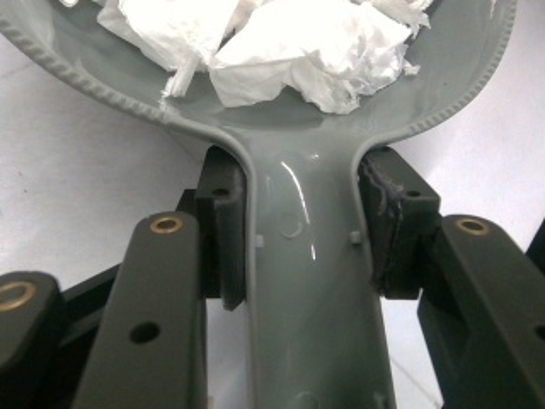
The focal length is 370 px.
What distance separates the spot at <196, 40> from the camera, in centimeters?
About 10.6 cm
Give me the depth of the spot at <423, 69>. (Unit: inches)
About 4.7 in
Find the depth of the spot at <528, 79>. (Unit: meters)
About 0.217 m
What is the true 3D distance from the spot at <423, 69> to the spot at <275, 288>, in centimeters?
About 8.8 cm
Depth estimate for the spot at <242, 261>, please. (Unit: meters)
About 0.082 m
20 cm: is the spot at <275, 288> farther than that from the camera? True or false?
False
